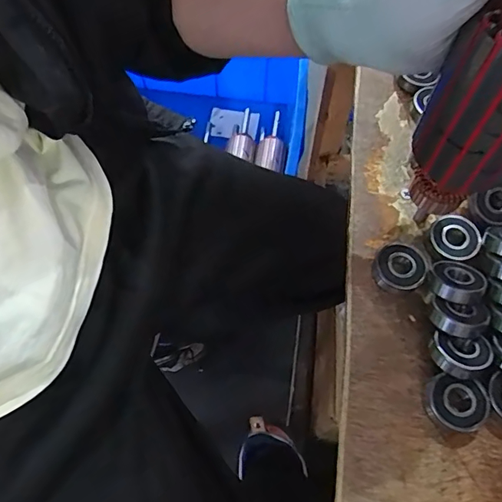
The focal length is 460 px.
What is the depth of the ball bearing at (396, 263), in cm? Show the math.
Edges: (371, 267), (429, 267)
True size ~ 3.6 cm
Size in pixels = 429 - 371 = 58 px
Depth = focal length * true size / size in pixels = 460 * 3.6 / 58 = 28.6 cm
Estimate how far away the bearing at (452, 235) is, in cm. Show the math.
Edges: (429, 237), (482, 237)
True size ~ 3.3 cm
Size in pixels = 482 - 429 = 53 px
Depth = focal length * true size / size in pixels = 460 * 3.3 / 53 = 28.6 cm
